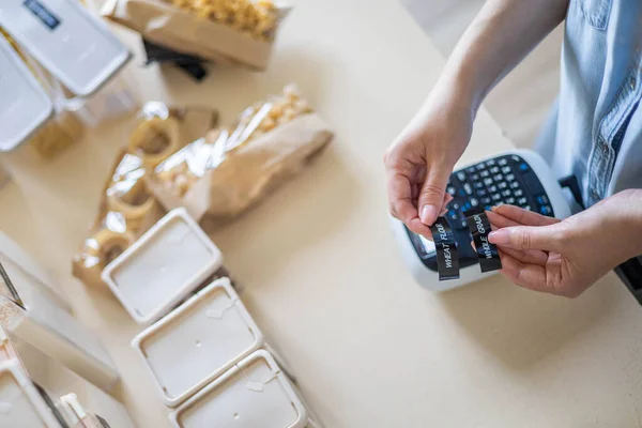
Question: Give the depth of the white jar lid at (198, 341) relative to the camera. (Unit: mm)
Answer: Somewhere near 931 mm.

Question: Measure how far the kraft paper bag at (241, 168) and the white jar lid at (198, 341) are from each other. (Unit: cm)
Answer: Best guess: 21.9 cm.

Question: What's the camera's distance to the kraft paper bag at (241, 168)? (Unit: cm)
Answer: Close to 105.1 cm.

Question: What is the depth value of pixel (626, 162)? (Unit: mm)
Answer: It's roughly 861 mm from the lens.

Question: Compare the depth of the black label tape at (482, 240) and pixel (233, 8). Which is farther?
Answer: It's pixel (233, 8).

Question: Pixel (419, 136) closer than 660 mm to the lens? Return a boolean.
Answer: False

